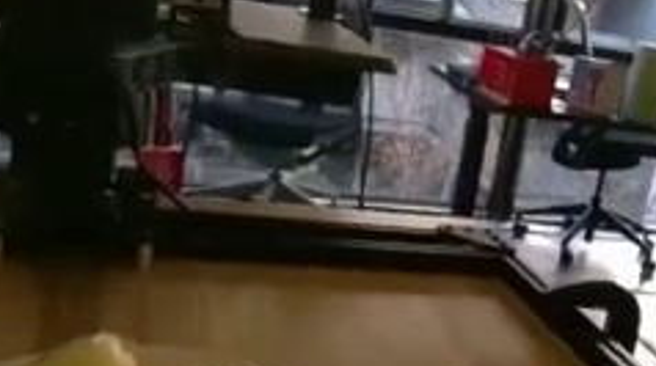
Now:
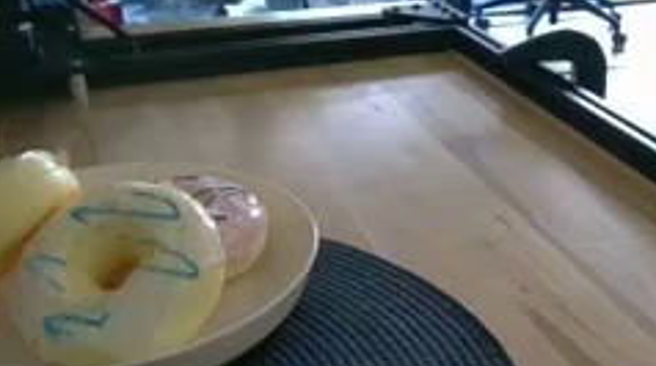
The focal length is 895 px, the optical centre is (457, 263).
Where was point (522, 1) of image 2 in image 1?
[561, 213]
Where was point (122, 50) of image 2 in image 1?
[189, 225]
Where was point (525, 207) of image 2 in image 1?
out of view
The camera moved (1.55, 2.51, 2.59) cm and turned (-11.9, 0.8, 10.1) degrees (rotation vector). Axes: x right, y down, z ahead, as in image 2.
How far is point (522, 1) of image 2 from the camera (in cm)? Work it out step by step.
Match in image 1: (561, 213)
Lens distortion: small
Corrected for the turn = (561, 213) rotated by (11.9, -0.8, -10.1) degrees = (524, 5)
Disparity in y = 5 - 1 = 4 px, too small to triangulate
Estimated depth ~ 377.0 cm
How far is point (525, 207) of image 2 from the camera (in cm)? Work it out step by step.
Match in image 1: out of view, so can't triangulate
Estimated depth ~ 51.3 cm
